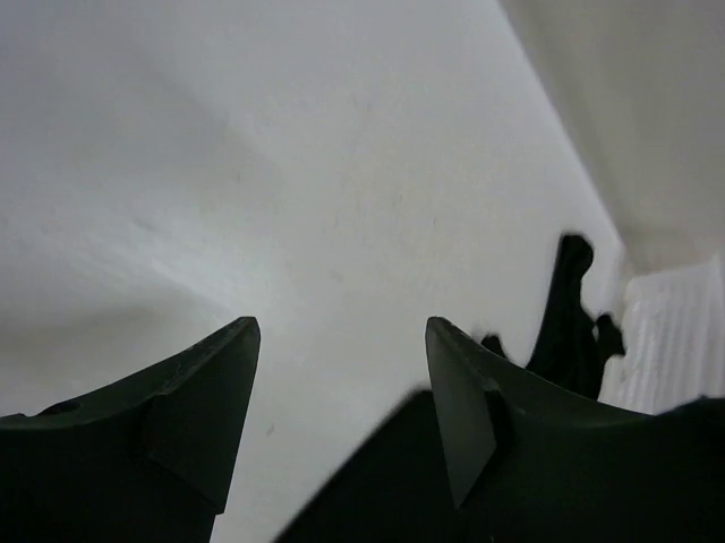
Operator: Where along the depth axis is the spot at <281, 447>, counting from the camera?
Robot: Roughly 22.5 centimeters
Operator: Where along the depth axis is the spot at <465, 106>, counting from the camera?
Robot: Roughly 32.5 centimeters
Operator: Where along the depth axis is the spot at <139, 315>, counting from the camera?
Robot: Roughly 17.3 centimeters
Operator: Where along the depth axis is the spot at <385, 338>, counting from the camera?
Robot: Roughly 27.7 centimeters
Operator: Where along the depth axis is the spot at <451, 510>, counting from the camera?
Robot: Roughly 32.9 centimeters
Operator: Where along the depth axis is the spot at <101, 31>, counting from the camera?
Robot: Roughly 15.7 centimeters
